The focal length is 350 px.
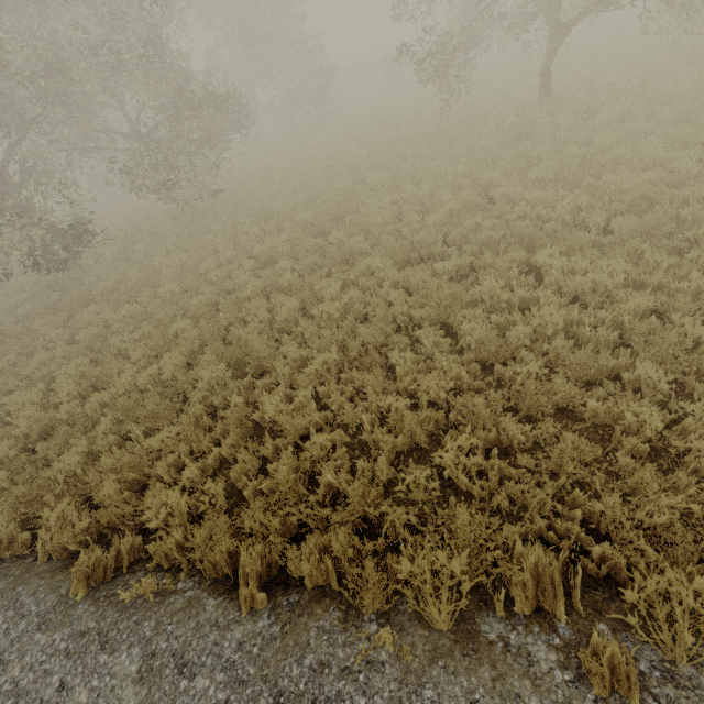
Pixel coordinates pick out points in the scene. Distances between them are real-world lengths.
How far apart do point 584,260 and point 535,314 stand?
6.64ft

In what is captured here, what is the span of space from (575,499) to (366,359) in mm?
3447

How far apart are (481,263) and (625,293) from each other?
98.4 inches

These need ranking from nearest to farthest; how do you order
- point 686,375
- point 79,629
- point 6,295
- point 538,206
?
point 79,629 → point 686,375 → point 538,206 → point 6,295

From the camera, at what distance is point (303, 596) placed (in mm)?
3576

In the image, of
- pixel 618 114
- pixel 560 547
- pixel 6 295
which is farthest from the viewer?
pixel 6 295

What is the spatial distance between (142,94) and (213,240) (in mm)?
6129

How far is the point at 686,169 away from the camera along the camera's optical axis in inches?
279

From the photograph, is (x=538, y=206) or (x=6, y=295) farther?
(x=6, y=295)

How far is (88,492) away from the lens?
5531 millimetres

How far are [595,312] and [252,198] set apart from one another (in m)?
15.6

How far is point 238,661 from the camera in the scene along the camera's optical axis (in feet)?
10.2

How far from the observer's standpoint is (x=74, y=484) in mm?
5836

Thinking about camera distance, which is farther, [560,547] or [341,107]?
[341,107]

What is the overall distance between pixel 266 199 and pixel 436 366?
12.6 m

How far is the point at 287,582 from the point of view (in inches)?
150

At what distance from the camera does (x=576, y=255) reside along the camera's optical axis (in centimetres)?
625

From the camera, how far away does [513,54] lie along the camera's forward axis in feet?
84.7

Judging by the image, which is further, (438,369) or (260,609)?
(438,369)

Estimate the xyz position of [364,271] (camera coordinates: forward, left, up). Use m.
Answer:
(8.18, -0.29, 1.88)

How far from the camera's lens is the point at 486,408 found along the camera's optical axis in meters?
4.47

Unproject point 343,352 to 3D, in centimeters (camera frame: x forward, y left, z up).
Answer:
(669, 16, -1)

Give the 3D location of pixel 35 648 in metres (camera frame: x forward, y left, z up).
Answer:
(3.68, 3.31, -3.10)
